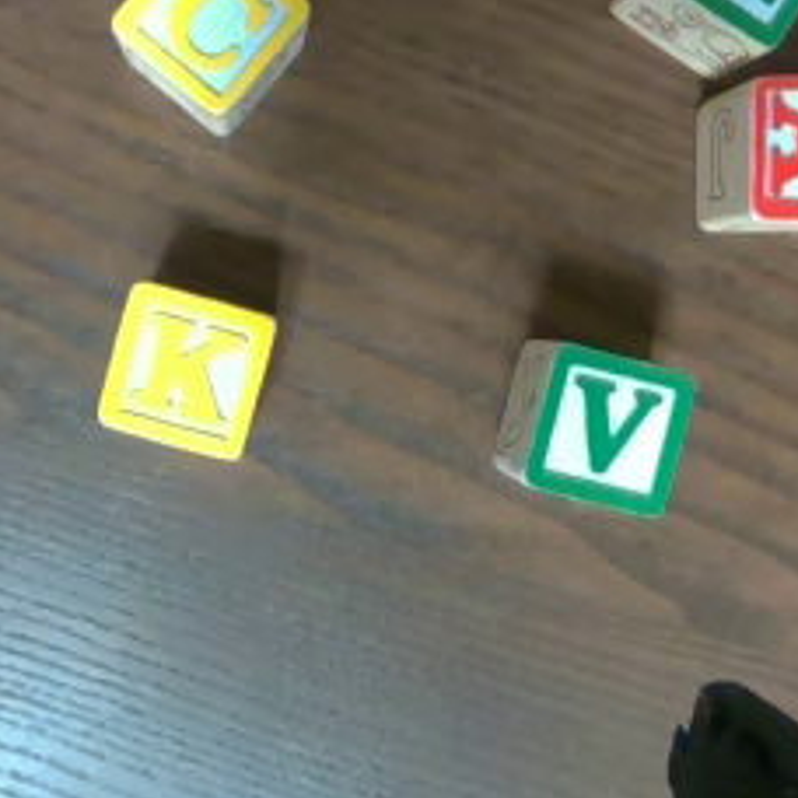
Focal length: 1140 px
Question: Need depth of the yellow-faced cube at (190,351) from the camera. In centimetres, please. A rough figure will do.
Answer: Approximately 23 cm.

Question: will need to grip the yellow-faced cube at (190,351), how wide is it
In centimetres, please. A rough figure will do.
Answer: Approximately 3 cm.

